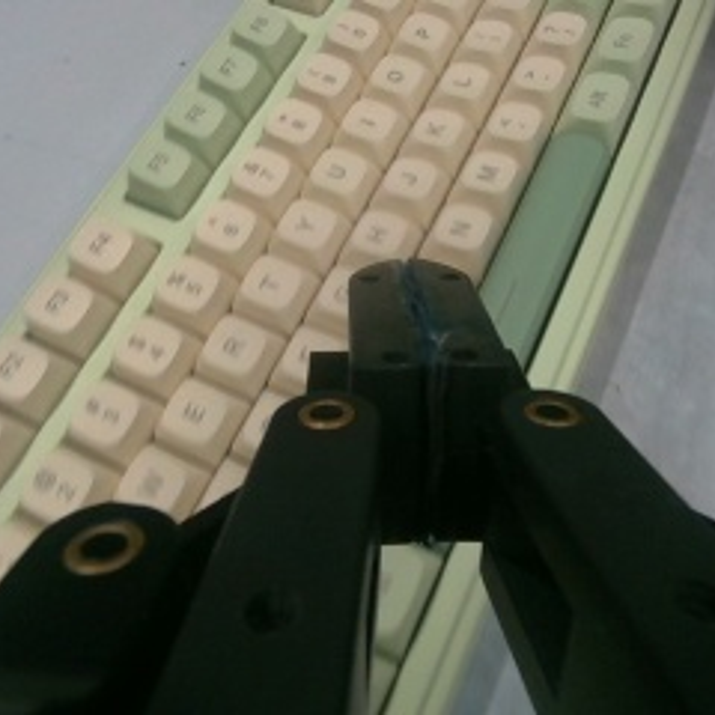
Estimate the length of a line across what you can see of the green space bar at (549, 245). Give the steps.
True size: about 1.8 cm
Edges: (507, 227), (573, 255)
Size in the image = sqrt((573 - 507)^2 + (255 - 227)^2) = 72 px
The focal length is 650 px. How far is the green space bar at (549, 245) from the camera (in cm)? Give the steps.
Distance = focal length * true size / size in the image = 650 * 1.8 / 72 = 16.2 cm
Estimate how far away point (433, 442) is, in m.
0.09
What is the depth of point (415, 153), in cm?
18.0
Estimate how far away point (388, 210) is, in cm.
17.3
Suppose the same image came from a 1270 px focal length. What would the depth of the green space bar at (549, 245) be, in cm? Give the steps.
Distance = focal length * true size / size in the image = 1270 * 1.8 / 72 = 31.8 cm
